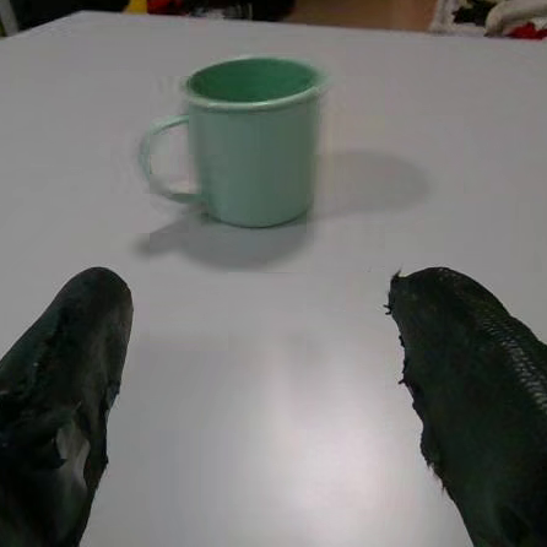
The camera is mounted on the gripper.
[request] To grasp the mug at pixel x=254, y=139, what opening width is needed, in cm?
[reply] 9.8 centimetres.
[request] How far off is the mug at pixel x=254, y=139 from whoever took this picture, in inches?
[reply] 10.4 inches.
